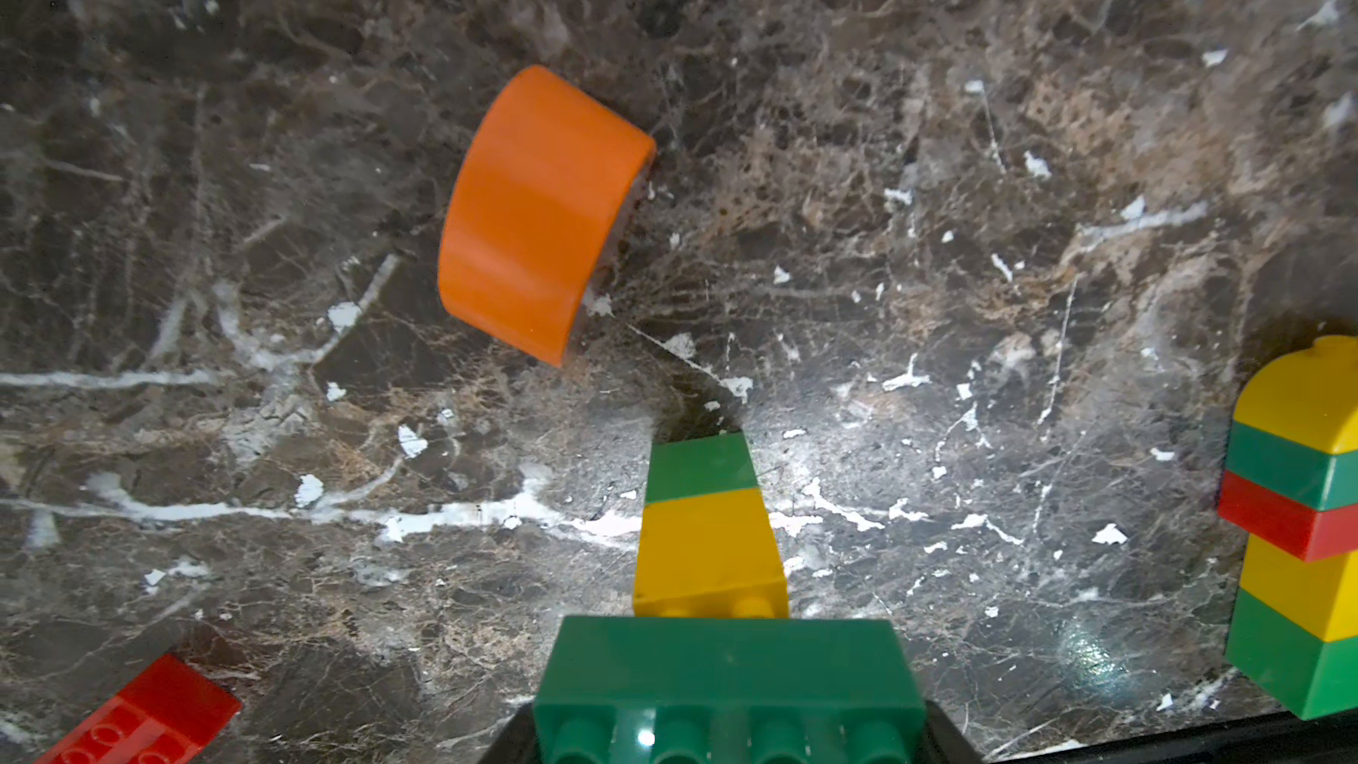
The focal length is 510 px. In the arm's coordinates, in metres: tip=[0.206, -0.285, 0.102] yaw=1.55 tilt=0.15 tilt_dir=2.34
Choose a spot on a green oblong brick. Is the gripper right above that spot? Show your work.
Green oblong brick: pixel (705, 466)
Going straight down, the gripper lands at: (722, 732)
Error right in the image ≈ 0.003 m
Error up in the image ≈ 0.021 m
Image right, in the arm's axes = (cos(yaw), sin(yaw)) = (cos(1.55), sin(1.55)) = (0.021, 1.000)
Image up, in the arm's axes = (-sin(yaw), cos(yaw)) = (-1.000, 0.021)
Move = error right * image right + error up * image up = 0.003 * (0.021, 1.000) + 0.021 * (-1.000, 0.021) = (-0.021, 0.003) m
Goal = tip + move = (0.206, -0.285) + (-0.021, 0.003) = (0.185, -0.282) m
Length of the move = sqrt((-0.021)^2 + 0.003^2) = 0.021 m
Lined up (within 0.02 m)? 0.021 >= 0.02, so no
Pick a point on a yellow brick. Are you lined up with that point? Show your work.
Yellow brick: pixel (710, 567)
Going straight down, the gripper lands at: (722, 732)
Error right in the image ≈ 0.000 m
Error up in the image ≈ 0.018 m
Image right, in the arm's axes = (cos(yaw), sin(yaw)) = (cos(1.55), sin(1.55)) = (0.021, 1.000)
Image up, in the arm's axes = (-sin(yaw), cos(yaw)) = (-1.000, 0.021)
Move = error right * image right + error up * image up = 0.000 * (0.021, 1.000) + 0.018 * (-1.000, 0.021) = (-0.018, 0.000) m
Goal = tip + move = (0.206, -0.285) + (-0.018, 0.000) = (0.188, -0.285) m
Length of the move = sqrt((-0.018)^2 + 0.000^2) = 0.018 m
Lined up (within 0.02 m)? 0.018 < 0.02, so yes
